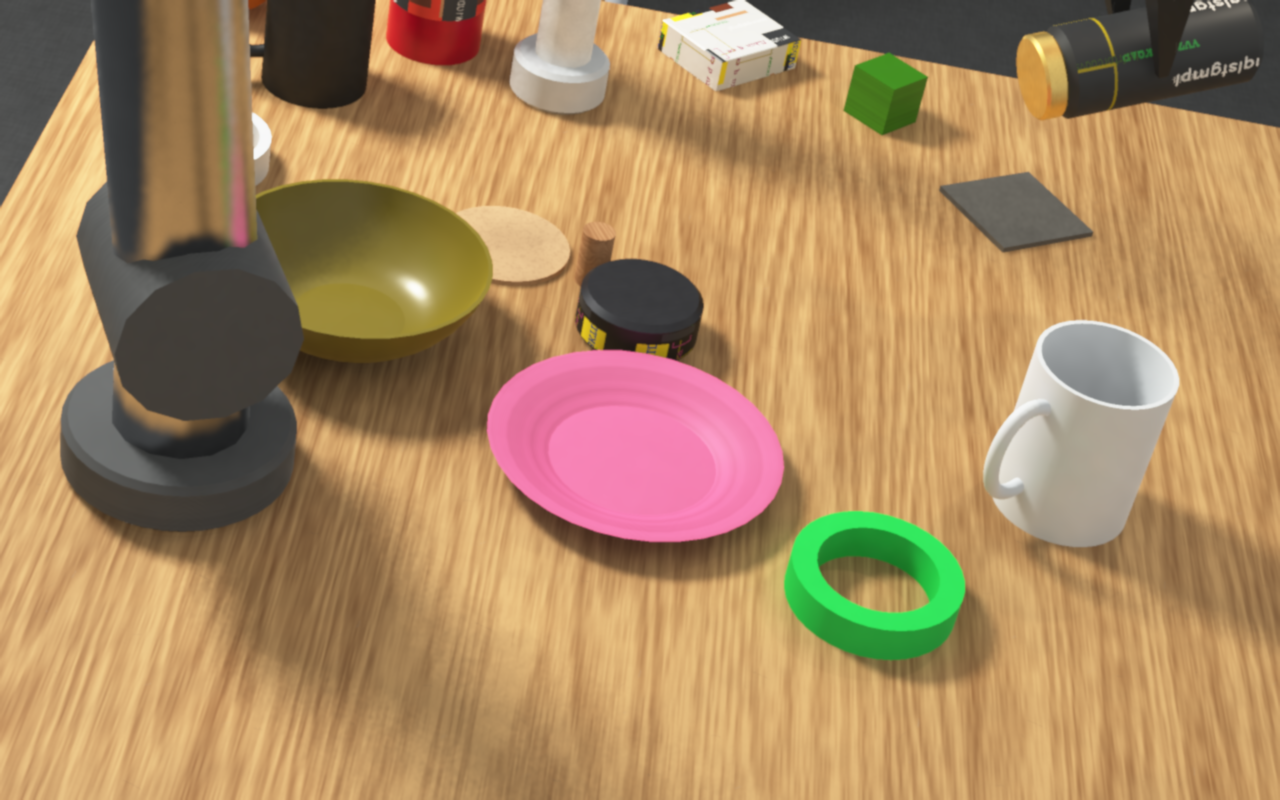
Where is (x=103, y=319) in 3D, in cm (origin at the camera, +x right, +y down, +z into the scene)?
(-29.9, -4.5, 129.2)

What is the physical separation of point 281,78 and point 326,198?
0.200 meters

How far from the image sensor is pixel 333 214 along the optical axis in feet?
5.206

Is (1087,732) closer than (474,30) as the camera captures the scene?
Yes

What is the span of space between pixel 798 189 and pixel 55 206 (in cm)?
55.6

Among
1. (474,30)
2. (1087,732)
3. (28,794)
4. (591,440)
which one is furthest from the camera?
(474,30)

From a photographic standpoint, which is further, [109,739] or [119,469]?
[119,469]

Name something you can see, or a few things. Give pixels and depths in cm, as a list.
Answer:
- box (728,44): 188.4 cm

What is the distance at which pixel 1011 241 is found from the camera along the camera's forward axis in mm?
1762

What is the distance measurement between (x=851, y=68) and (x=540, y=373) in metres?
0.563

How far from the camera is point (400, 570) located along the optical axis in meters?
1.364

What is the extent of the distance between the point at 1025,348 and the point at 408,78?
528 mm

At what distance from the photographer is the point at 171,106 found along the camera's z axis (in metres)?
1.206

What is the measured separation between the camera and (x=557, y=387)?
59.42 inches

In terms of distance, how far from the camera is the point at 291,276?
1564 mm

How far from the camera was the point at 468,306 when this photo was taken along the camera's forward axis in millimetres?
1528

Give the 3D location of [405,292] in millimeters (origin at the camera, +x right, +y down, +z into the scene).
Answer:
(-160, -73, 1576)

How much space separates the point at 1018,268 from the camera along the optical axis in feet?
5.713
